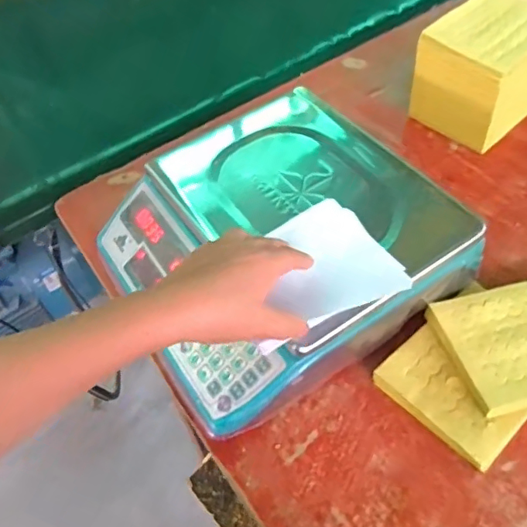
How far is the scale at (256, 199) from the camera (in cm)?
57.4
